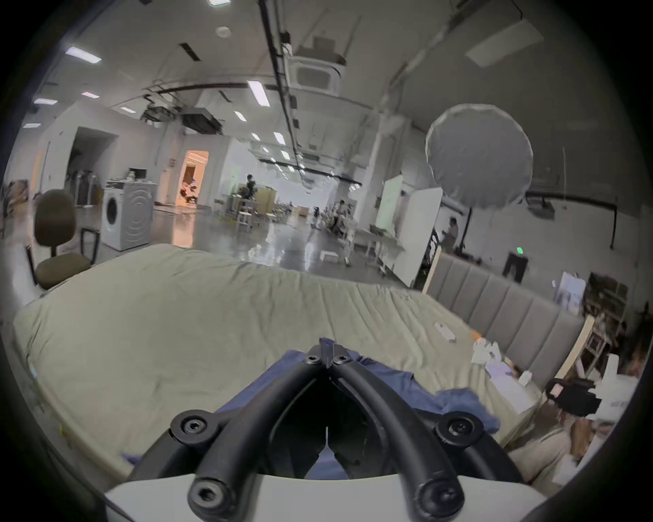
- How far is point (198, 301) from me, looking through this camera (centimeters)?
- Looks like 57.9 cm.
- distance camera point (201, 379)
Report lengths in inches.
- Its depth is about 12.3 in.
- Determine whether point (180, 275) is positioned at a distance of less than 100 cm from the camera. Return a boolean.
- true
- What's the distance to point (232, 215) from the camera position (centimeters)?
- I'd estimate 590.4 cm.
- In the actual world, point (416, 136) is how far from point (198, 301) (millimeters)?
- They're about 8422 mm apart.
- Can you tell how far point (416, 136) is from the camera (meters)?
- I'd estimate 6.045 m.
